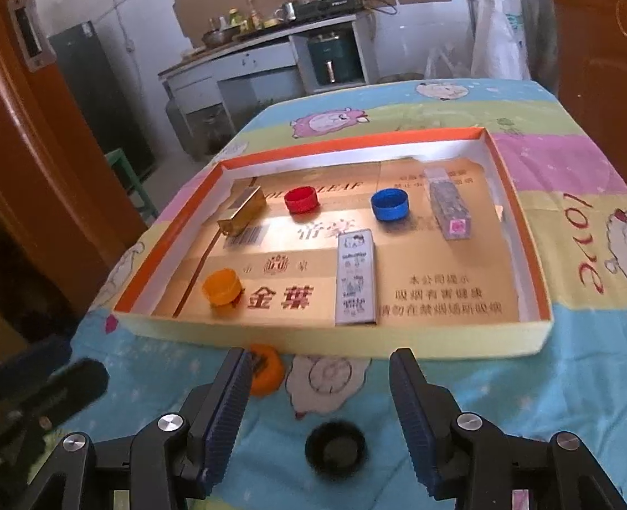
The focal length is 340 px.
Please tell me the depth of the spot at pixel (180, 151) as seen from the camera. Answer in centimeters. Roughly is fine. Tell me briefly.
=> 270 centimetres from the camera.
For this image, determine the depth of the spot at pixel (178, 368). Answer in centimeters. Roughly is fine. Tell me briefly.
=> Looks like 22 centimetres.
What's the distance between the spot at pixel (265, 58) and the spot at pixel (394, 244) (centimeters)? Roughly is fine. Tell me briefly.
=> About 169 centimetres.
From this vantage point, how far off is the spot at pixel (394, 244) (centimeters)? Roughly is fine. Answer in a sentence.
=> I'd estimate 25 centimetres.
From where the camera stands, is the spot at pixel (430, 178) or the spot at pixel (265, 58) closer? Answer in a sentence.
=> It looks like the spot at pixel (430, 178) is nearer.
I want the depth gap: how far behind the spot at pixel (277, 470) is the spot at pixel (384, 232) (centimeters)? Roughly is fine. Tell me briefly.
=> 11 centimetres farther.
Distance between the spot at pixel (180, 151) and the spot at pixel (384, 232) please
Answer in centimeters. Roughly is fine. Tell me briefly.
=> Approximately 286 centimetres.
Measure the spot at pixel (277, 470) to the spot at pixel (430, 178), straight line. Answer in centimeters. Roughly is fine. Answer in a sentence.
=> The distance is about 24 centimetres.
